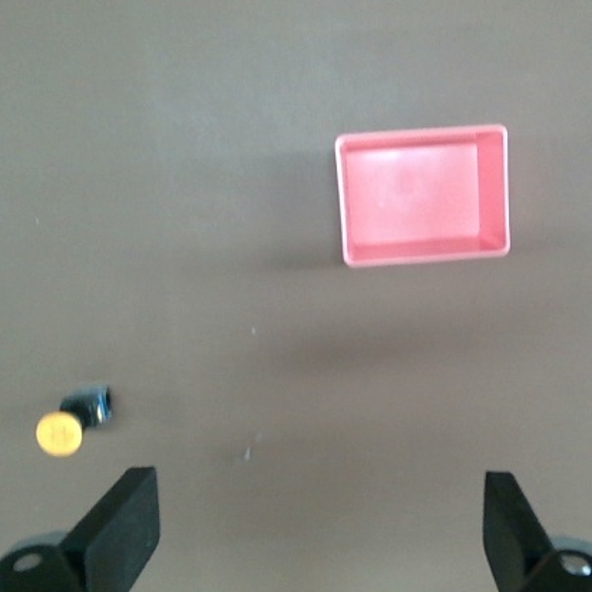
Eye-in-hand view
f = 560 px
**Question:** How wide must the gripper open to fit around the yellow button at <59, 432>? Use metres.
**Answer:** Approximately 0.038 metres.

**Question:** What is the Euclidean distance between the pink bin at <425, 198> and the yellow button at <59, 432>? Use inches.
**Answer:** Approximately 15.4 inches.

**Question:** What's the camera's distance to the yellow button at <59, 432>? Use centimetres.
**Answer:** Approximately 47.8 centimetres.

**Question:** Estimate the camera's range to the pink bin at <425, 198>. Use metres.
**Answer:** Approximately 0.540 metres.

